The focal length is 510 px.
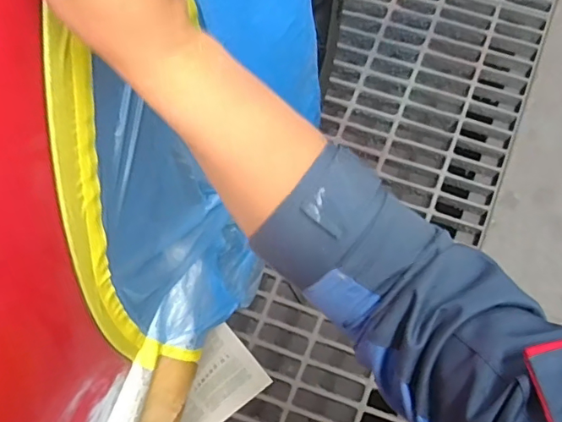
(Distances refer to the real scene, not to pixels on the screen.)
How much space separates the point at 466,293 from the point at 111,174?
26.9 centimetres

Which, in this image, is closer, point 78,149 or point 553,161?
point 78,149

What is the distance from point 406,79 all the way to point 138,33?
2.750 feet

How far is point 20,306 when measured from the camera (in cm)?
36.0

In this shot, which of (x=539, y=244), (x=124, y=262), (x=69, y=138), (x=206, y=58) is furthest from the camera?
(x=539, y=244)

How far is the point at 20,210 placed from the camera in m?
0.332

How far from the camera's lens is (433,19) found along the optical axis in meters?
1.087

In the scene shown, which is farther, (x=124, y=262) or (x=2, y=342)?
(x=124, y=262)

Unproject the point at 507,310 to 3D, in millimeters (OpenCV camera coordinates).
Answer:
(137, 60, 290)

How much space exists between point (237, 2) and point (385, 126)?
0.558 metres

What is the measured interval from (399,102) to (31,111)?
0.817 metres

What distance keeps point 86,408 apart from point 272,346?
402mm

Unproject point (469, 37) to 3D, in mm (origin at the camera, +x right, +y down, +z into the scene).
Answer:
(392, -353, 1060)

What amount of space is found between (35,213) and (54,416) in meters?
0.202

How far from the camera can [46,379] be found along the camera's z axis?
16.34 inches

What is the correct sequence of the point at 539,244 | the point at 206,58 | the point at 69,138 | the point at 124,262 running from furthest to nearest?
the point at 539,244
the point at 124,262
the point at 69,138
the point at 206,58

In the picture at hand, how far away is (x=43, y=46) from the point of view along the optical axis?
0.318 metres

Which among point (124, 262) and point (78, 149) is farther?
point (124, 262)

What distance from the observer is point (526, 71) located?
1.021 meters

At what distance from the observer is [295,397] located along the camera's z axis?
829mm

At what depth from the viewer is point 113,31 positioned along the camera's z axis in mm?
286

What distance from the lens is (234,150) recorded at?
0.317 m

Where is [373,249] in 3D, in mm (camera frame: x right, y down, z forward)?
(60, 25, 321)
